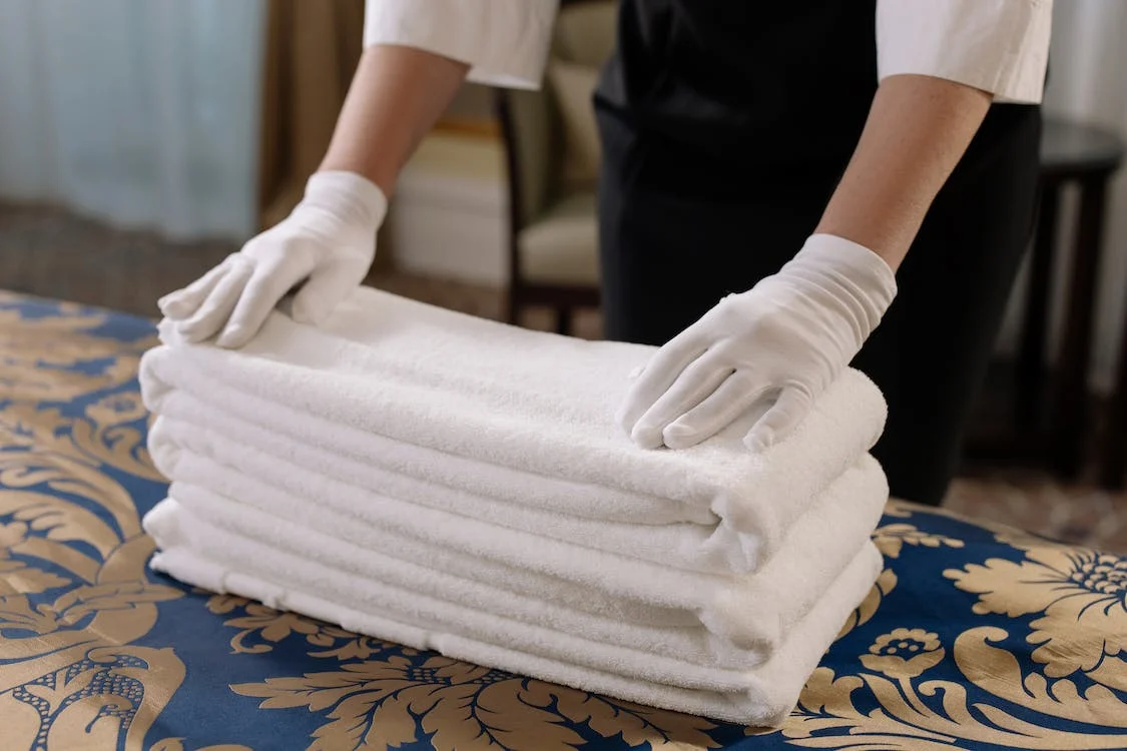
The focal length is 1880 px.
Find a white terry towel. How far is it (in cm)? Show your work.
Position in the image: (513, 418)
Endpoints: (152, 350), (839, 474)
Size in pixels = √((839 - 152)² + (474 - 350)²) = 698 px
Actual size ≈ 41.1 cm
Depth = focal length × actual size / size in pixels = 1880 × 41.1 / 698 = 110.7 cm
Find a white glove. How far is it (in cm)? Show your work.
Position in the image: (762, 349)
Endpoints: (631, 437), (889, 265)
Size in pixels = √((889 - 631)² + (437 - 265)²) = 310 px
Actual size ≈ 18.2 cm
Depth = focal length × actual size / size in pixels = 1880 × 18.2 / 310 = 110.4 cm
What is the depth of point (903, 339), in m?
1.45
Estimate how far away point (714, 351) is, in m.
1.10
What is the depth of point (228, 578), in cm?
120.7
